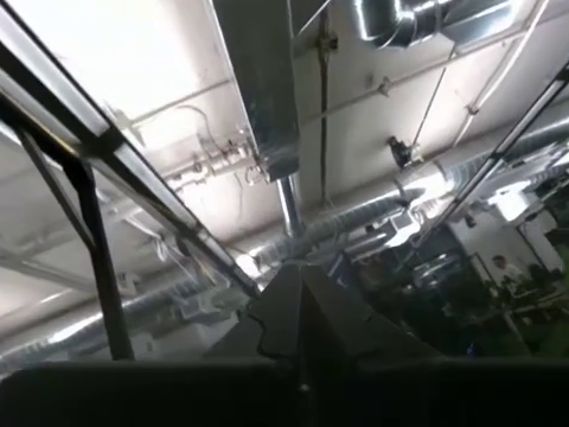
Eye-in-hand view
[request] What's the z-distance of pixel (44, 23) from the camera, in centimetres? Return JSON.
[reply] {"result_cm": 185.2}
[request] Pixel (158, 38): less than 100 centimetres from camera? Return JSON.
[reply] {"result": false}
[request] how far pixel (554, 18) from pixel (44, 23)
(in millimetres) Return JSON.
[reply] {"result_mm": 3967}
